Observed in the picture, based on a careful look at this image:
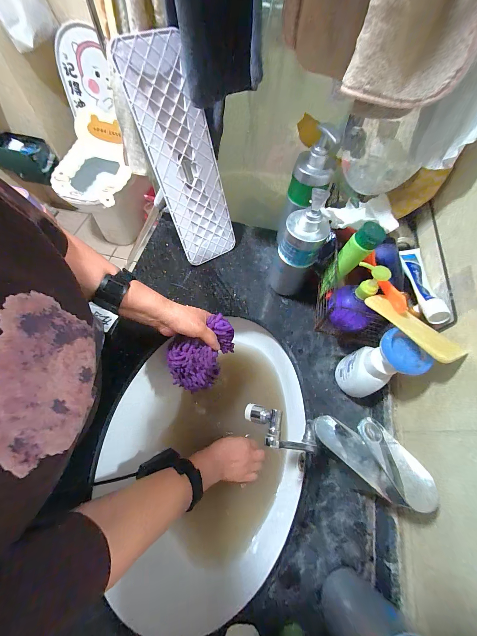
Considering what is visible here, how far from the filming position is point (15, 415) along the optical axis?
19.1 centimetres

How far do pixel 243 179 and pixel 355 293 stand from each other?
1190 mm

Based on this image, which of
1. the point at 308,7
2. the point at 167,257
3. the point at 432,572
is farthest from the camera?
the point at 308,7

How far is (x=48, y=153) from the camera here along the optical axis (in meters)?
1.296

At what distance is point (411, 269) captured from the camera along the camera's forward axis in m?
0.389

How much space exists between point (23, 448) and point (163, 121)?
494 mm

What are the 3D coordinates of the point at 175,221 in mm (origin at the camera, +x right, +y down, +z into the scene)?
(-132, -201, 507)

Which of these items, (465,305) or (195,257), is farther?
(195,257)

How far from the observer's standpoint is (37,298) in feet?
0.695

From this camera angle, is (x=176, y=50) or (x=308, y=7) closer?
(x=176, y=50)

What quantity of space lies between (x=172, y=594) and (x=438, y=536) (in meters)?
0.381

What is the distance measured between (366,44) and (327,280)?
289mm

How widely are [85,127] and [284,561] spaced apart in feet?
5.926

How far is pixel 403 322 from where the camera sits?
335mm

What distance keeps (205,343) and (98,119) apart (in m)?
1.487

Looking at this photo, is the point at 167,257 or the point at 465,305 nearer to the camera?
the point at 465,305

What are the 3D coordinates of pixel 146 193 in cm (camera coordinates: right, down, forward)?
(-48.3, -65.2, 127.1)

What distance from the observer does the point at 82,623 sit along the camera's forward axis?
0.319 m

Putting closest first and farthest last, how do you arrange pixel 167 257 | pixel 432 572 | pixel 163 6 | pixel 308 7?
1. pixel 432 572
2. pixel 163 6
3. pixel 167 257
4. pixel 308 7

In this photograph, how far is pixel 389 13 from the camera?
0.839ft

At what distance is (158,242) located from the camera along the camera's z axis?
595mm

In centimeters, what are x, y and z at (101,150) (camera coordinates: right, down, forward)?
(-74.4, -90.9, 131.6)

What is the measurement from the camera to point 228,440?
48.9 centimetres
